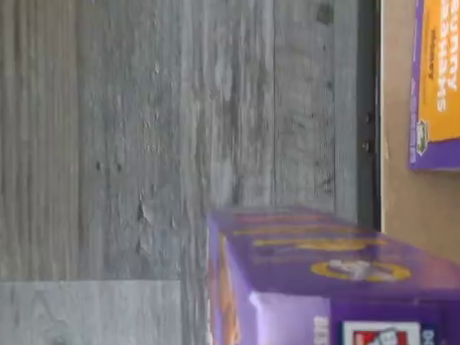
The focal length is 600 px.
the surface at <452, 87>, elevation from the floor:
14 cm
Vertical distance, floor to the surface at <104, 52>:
0 cm
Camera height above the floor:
48 cm
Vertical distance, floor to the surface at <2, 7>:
0 cm
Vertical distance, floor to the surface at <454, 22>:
14 cm
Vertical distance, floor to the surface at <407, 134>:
7 cm
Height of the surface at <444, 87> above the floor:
13 cm
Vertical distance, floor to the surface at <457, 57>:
14 cm
